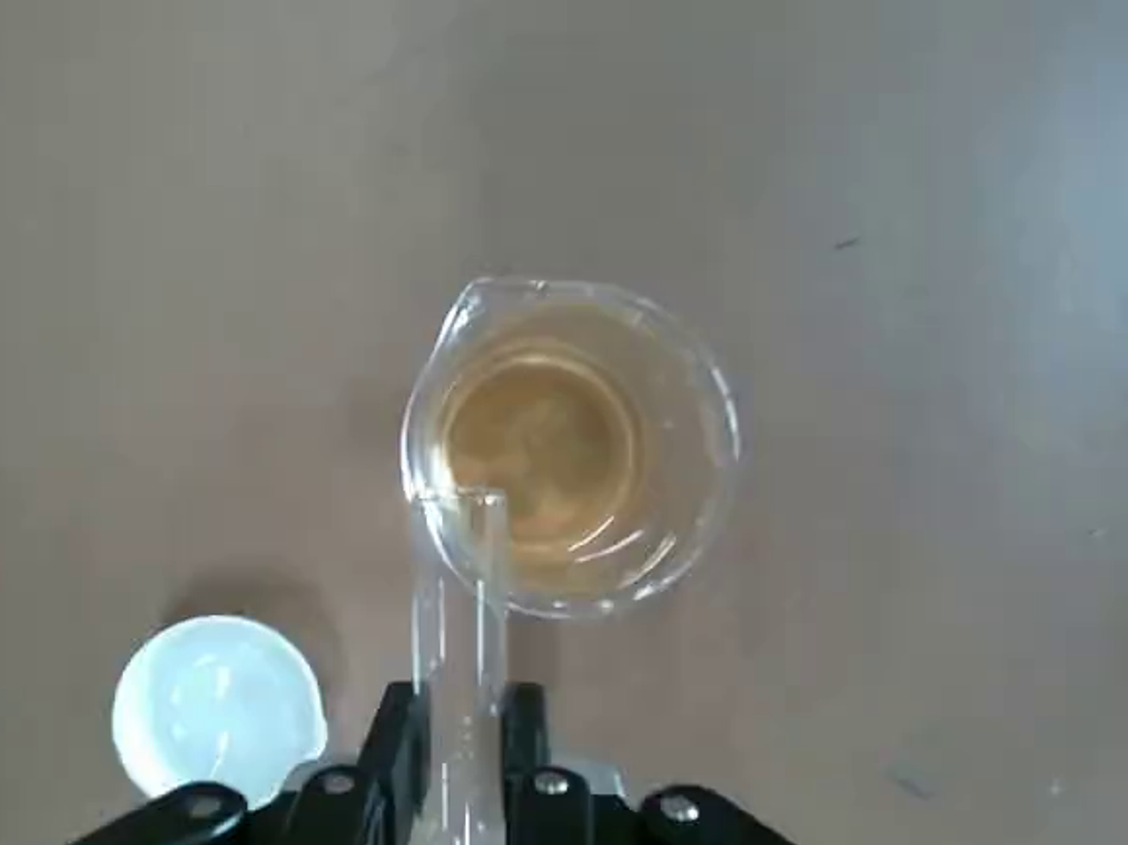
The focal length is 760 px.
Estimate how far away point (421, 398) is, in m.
0.258
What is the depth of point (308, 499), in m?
0.265
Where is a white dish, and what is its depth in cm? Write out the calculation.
Location: (217, 707)
Edges: (114, 700), (324, 716)
Span in pixels = sqrt((324 - 114)^2 + (716 - 700)^2) = 211 px
True span: about 6.8 cm
Depth = focal length * true span / span in pixels = 760 * 6.8 / 211 = 24.5 cm
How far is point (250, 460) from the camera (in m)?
0.264
